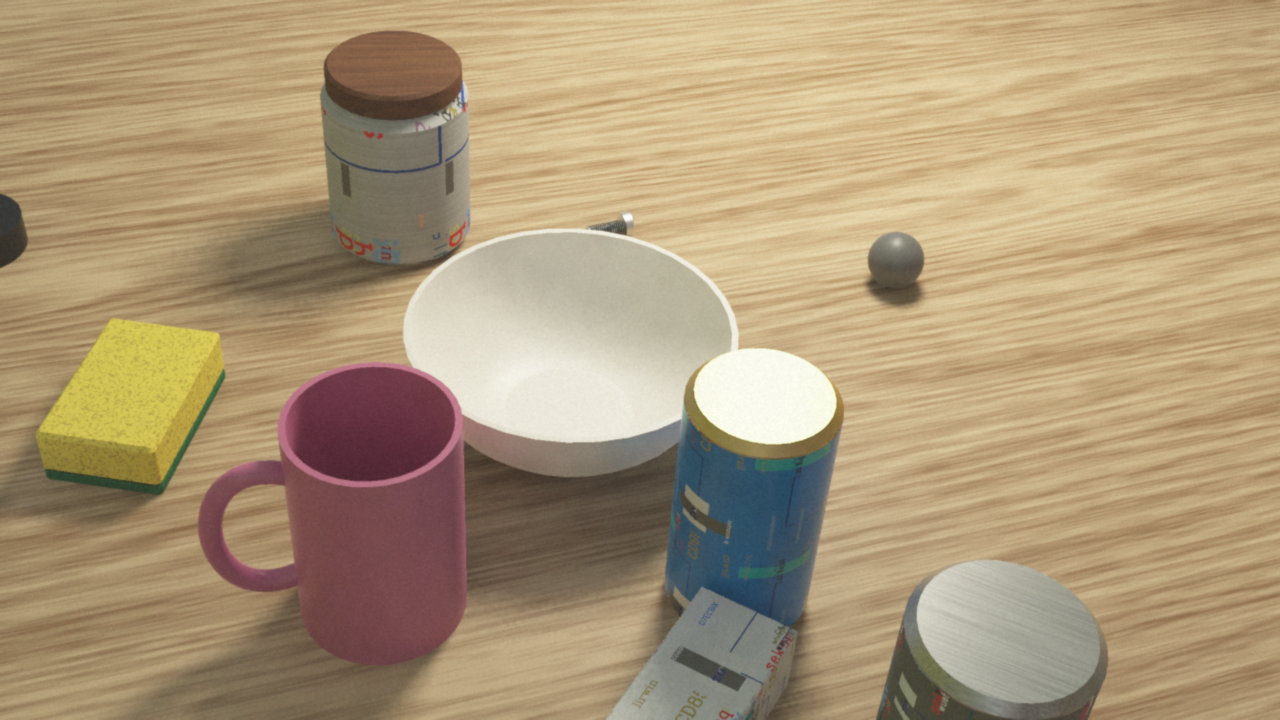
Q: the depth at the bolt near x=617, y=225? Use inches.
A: Approximately 35.4 inches.
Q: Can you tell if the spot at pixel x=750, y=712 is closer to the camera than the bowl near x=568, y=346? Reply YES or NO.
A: YES.
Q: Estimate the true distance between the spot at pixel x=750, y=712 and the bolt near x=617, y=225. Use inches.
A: That's roughly 14.4 inches.
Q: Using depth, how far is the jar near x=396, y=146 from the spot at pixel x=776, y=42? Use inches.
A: Close to 15.1 inches.
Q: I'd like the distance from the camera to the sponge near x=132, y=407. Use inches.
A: Roughly 28.6 inches.
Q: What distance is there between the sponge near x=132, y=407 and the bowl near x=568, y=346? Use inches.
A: Somewhere around 8.8 inches.
